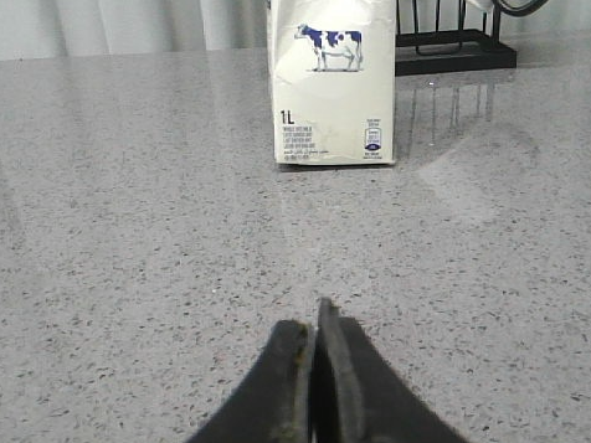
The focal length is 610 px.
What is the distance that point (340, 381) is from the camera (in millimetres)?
91

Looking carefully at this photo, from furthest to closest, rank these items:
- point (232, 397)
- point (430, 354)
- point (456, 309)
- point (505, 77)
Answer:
point (505, 77), point (456, 309), point (430, 354), point (232, 397)

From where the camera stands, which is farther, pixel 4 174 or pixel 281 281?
pixel 4 174

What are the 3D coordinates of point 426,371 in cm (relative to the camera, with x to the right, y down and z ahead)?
(4.6, 5.3, 21.5)

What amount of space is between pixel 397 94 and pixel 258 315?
1.087 feet

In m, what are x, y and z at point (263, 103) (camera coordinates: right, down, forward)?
(-0.028, -0.103, 0.534)

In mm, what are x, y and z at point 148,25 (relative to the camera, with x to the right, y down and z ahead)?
(-178, -238, 748)

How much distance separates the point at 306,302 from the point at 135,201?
152 mm

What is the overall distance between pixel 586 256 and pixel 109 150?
12.89 inches

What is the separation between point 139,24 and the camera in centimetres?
74.7

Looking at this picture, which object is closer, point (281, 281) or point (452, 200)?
point (281, 281)

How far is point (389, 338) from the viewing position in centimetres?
23.3

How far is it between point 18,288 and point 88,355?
72mm

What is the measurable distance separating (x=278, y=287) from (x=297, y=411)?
18.8 centimetres

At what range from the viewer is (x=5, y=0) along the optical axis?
2.455ft

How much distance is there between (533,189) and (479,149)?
67mm

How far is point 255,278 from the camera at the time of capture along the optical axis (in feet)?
0.913

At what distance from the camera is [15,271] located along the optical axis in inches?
11.86

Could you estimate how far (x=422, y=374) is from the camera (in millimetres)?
214

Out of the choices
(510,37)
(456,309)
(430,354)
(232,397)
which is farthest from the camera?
(510,37)

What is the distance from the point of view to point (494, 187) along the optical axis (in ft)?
1.136

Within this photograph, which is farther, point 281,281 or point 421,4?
point 421,4

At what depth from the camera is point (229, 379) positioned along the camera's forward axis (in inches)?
8.65
